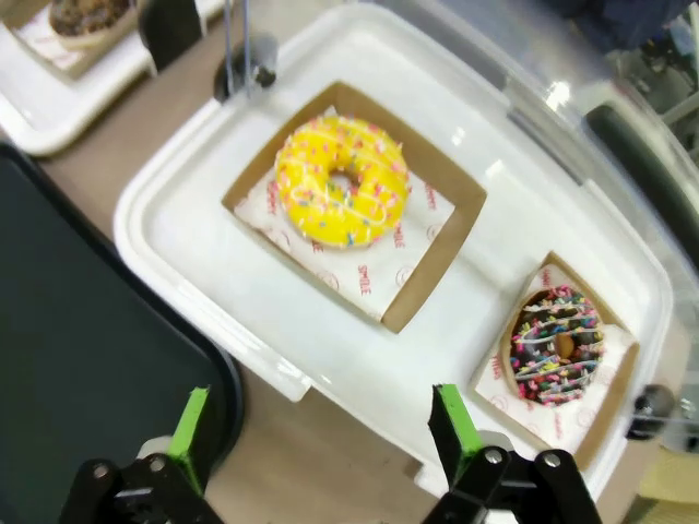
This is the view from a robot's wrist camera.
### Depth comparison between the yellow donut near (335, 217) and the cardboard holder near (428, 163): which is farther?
Given the yellow donut near (335, 217) and the cardboard holder near (428, 163), the farther one from the lens is the cardboard holder.

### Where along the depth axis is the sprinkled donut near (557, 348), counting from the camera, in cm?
From where the picture was taken, the sprinkled donut near (557, 348) is about 26.7 cm away.

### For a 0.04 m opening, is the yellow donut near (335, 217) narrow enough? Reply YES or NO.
NO.

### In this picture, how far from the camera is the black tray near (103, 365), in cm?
The black tray near (103, 365) lies at roughly 23.8 cm from the camera.

